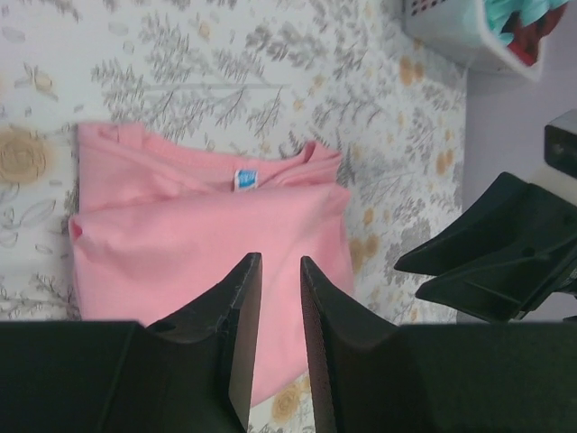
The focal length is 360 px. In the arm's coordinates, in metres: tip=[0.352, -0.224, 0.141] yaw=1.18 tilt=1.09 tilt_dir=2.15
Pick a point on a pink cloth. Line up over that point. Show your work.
Pink cloth: at (163, 225)
Where the gripper would land: (159, 241)
Offset right in the picture ≈ 0.003 m
Offset up in the picture ≈ 0.010 m
Picture right, in the arm's axes = (cos(yaw), sin(yaw)) = (cos(1.18), sin(1.18)) = (0.381, 0.925)
Picture up, in the arm's axes = (-sin(yaw), cos(yaw)) = (-0.925, 0.381)
Move = offset right × picture right + offset up × picture up = 0.003 × (0.381, 0.925) + 0.010 × (-0.925, 0.381) = (-0.008, 0.007) m
Target = tip + move = (0.352, -0.224) + (-0.008, 0.007) = (0.344, -0.217) m
Length of the move = √((-0.008)² + 0.007²) = 0.011 m
Lined up before moving (within 0.02 m)? 0.011 < 0.02, so yes
